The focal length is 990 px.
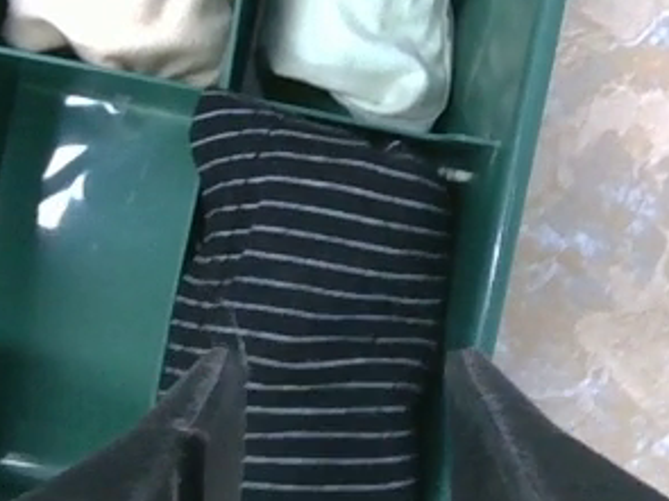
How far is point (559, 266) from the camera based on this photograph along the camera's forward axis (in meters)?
0.284

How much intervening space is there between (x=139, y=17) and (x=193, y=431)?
13.8 centimetres

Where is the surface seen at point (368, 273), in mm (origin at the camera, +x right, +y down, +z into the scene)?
(7, 5, 200)

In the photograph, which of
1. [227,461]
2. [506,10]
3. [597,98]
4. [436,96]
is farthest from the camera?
[597,98]

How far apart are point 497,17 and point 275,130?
6.5 centimetres

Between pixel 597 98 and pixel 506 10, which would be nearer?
pixel 506 10

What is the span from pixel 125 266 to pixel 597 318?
0.443 ft

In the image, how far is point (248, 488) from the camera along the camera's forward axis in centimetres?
19.2

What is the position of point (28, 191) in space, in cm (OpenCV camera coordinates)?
(-8.3, -1.6, 26.9)

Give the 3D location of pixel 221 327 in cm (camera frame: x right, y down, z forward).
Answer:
(-2.3, 1.6, 20.1)

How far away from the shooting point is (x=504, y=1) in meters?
0.224

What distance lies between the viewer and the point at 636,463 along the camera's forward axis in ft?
0.941

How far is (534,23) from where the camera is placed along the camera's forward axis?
0.644 ft

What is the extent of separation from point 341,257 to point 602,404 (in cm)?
12.4

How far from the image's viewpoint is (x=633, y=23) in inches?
11.14

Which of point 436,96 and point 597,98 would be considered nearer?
point 436,96

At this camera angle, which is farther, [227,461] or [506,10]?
[506,10]

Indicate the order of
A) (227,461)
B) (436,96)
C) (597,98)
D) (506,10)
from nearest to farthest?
1. (227,461)
2. (506,10)
3. (436,96)
4. (597,98)

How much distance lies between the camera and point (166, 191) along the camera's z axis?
270mm

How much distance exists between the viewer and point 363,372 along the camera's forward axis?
197mm

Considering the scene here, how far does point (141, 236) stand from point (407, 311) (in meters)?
0.096

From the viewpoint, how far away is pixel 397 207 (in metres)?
0.204

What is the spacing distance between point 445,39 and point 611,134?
0.067 m
